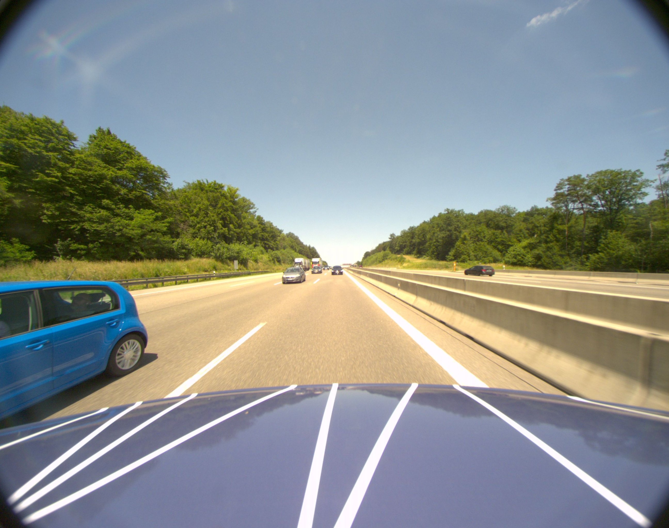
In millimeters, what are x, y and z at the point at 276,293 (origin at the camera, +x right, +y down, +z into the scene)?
(-3615, 1647, 14381)

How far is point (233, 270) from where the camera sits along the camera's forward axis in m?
46.0

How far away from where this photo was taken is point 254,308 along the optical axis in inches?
371

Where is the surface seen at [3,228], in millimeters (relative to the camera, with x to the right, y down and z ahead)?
(-34872, -4042, 24656)

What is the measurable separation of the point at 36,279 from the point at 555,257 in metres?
76.3

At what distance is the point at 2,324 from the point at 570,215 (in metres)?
79.6

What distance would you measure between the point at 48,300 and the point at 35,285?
21408 mm

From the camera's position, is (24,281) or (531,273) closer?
(24,281)

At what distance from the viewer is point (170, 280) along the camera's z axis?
24.2 metres

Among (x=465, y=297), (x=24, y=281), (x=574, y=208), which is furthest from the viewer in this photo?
(x=574, y=208)

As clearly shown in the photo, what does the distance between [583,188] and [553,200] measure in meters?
8.16

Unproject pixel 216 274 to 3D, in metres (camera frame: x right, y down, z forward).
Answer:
(-17.25, 1.14, 33.83)

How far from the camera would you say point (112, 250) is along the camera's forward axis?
28649mm

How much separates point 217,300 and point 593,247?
7683 cm

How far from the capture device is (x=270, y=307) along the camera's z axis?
375 inches

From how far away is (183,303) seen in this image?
1159 centimetres

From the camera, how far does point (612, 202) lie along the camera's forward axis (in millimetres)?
47306

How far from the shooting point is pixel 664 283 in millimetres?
17254

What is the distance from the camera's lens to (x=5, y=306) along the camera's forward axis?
2.42m

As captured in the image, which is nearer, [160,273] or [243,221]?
[160,273]

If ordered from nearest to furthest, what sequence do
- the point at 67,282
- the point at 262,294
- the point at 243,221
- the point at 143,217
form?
the point at 262,294 < the point at 67,282 < the point at 143,217 < the point at 243,221

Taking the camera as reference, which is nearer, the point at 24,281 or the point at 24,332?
the point at 24,332

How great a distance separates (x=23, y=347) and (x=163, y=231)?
40688 mm
